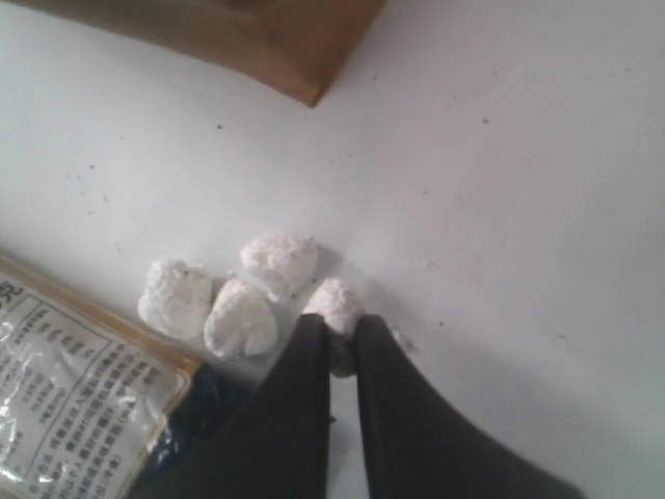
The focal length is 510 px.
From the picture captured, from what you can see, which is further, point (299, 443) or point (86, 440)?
point (86, 440)

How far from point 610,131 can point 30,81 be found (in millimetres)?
184

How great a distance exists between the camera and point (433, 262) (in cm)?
16.2

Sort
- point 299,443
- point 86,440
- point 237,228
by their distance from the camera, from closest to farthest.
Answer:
point 299,443 → point 86,440 → point 237,228

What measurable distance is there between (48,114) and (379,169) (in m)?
0.11

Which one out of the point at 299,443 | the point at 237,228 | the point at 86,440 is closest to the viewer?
the point at 299,443

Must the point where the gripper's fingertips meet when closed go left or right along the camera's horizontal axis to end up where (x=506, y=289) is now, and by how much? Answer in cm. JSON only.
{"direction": "right", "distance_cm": 5.5}

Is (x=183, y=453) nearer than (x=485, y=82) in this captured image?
Yes

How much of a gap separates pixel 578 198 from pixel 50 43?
0.574ft

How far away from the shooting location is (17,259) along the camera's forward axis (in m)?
0.16

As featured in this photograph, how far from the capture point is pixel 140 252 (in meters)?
0.16

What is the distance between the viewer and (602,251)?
0.515 feet

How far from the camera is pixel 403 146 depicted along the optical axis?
0.539ft

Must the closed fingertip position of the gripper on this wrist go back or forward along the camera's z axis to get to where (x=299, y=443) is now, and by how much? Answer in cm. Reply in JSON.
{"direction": "back", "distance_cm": 4.9}

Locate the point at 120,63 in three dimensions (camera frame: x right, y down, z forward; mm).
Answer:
(-67, -52, 163)

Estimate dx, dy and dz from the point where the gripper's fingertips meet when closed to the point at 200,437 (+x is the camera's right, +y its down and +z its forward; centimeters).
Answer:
(-3.4, 2.2, 1.4)

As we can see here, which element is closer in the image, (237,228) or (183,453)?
(183,453)

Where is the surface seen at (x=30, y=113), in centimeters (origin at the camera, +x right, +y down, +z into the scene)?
(-9.8, -3.7, 16.8)

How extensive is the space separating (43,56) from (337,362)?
5.66 inches

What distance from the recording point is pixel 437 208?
0.533 feet

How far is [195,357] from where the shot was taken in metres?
0.14

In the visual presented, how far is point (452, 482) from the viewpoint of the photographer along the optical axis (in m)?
0.06

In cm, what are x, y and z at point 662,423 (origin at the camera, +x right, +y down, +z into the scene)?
(9.8, 5.8, 15.3)

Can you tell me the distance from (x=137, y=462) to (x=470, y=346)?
0.10 metres

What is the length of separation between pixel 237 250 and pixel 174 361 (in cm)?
3.7

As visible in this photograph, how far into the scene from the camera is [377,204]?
16.4 centimetres

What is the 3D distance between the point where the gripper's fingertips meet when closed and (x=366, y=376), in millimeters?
30
